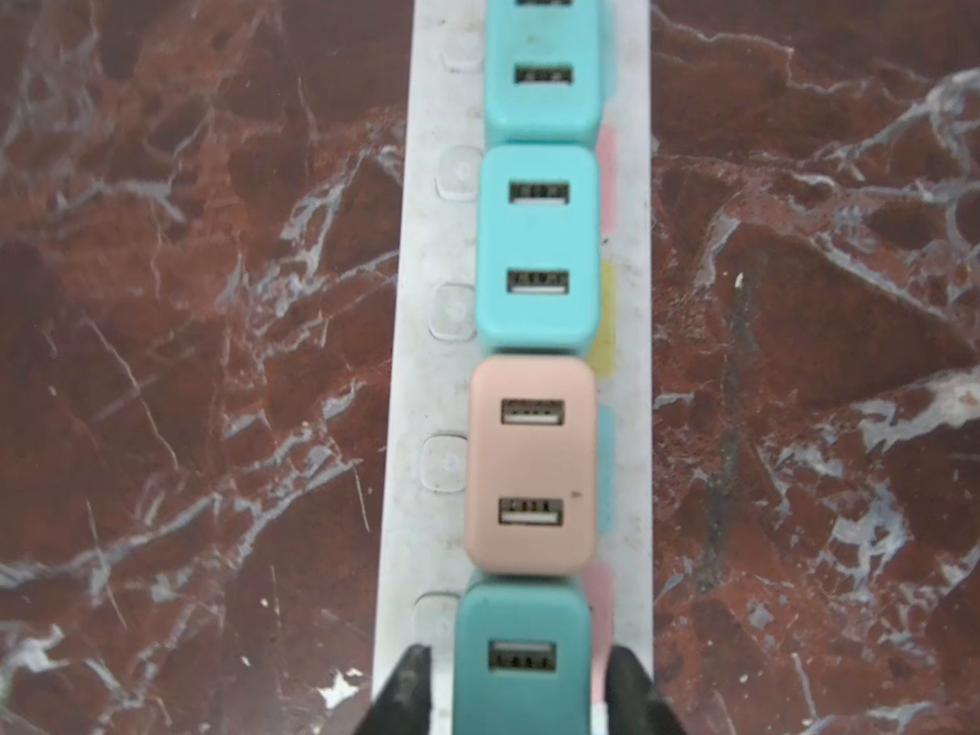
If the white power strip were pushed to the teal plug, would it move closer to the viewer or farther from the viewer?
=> closer
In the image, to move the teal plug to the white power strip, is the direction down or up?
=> up
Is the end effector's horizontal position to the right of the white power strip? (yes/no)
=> yes
